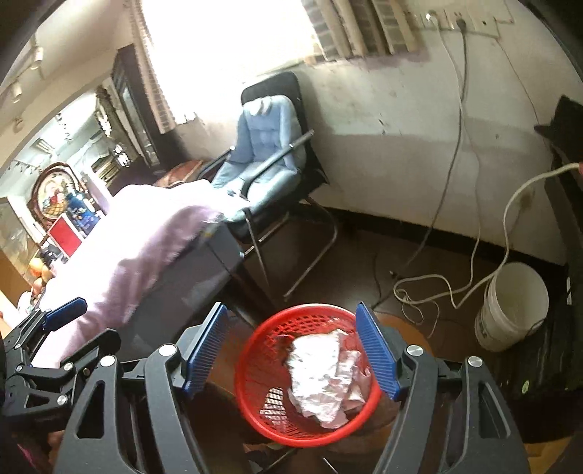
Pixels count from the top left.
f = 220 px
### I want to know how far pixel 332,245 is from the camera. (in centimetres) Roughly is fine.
119 cm or so.

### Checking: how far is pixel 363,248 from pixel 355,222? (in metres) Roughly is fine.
Best guess: 0.17 m.

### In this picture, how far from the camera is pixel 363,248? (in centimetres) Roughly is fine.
About 111 cm from the camera.

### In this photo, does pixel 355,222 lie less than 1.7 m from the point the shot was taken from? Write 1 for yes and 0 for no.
1

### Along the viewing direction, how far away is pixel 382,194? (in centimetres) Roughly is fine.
95 cm or so.

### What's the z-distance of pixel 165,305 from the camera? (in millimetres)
Looks like 246 mm.

